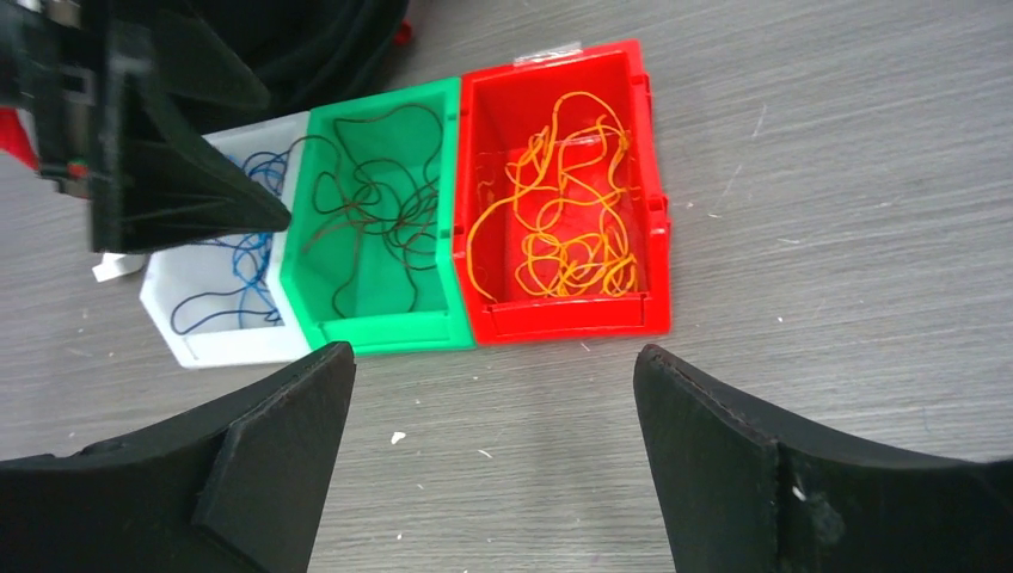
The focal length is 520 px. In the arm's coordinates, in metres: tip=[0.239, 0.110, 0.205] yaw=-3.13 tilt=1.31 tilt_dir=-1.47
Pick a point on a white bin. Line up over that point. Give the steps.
White bin: pixel (188, 269)
Where the gripper would land: (592, 443)
Offset right in the image ≈ -0.291 m
Offset up in the image ≈ 0.135 m
Image right, in the arm's axes = (cos(yaw), sin(yaw)) = (cos(-3.13), sin(-3.13)) = (-1.000, -0.012)
Image up, in the arm's axes = (-sin(yaw), cos(yaw)) = (0.012, -1.000)
Move = offset right × image right + offset up × image up = -0.291 × (-1.000, -0.012) + 0.135 × (0.012, -1.000) = (0.293, -0.132) m
Target = tip + move = (0.239, 0.110) + (0.293, -0.132) = (0.532, -0.022) m
Distance to move = √(0.293² + (-0.132)²) = 0.321 m
Lined up before the move (within 0.02 m)? 0.321 ≥ 0.02, so no
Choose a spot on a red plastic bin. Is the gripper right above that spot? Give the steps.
Red plastic bin: pixel (511, 92)
Where the gripper would land: (592, 443)
Offset right in the image ≈ -0.026 m
Offset up in the image ≈ 0.226 m
Image right, in the arm's axes = (cos(yaw), sin(yaw)) = (cos(-3.13), sin(-3.13)) = (-1.000, -0.012)
Image up, in the arm's axes = (-sin(yaw), cos(yaw)) = (0.012, -1.000)
Move = offset right × image right + offset up × image up = -0.026 × (-1.000, -0.012) + 0.226 × (0.012, -1.000) = (0.029, -0.226) m
Target = tip + move = (0.239, 0.110) + (0.029, -0.226) = (0.268, -0.116) m
Distance to move = √(0.029² + (-0.226)²) = 0.228 m
Lined up (within 0.02 m)? 0.228 ≥ 0.02, so no
